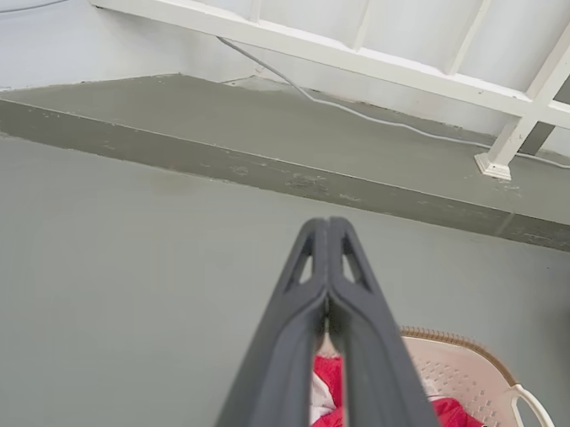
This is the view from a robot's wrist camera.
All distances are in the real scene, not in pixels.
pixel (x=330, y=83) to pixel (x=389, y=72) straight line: 10.9 inches
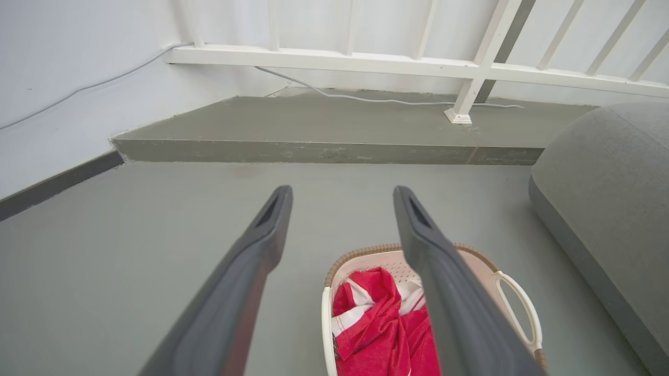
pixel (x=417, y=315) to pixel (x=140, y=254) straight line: 21.0 inches
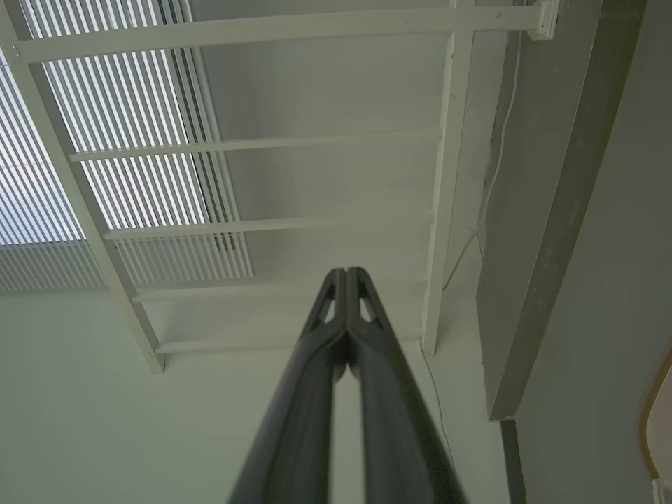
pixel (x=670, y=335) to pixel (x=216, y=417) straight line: 41.5 inches
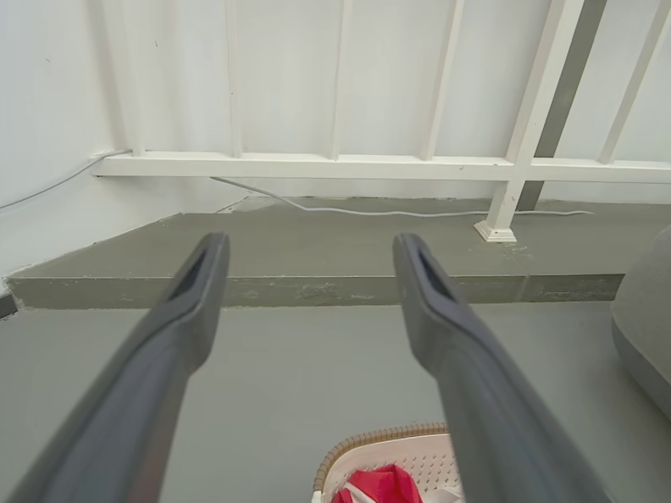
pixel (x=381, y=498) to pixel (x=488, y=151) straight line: 35.2 inches
